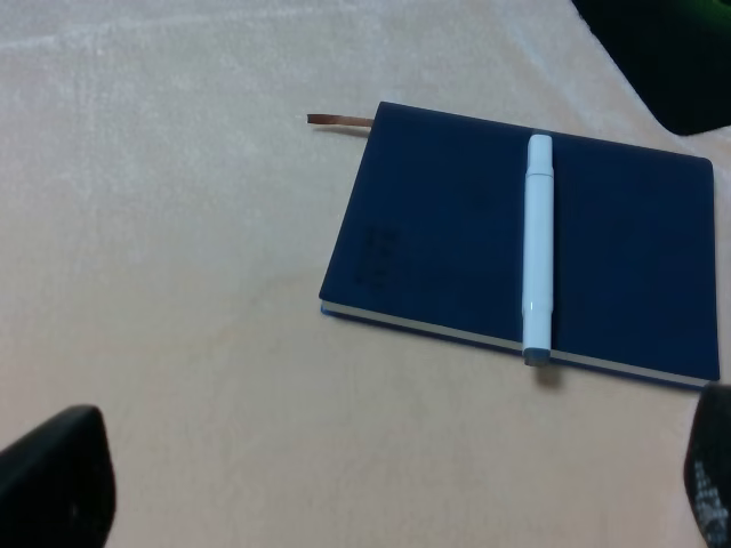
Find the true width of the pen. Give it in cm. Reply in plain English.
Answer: Width-wise, the pen comes in at 1.6 centimeters.
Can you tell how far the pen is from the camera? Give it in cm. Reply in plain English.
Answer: The scene depth at the pen is 40.1 centimeters.
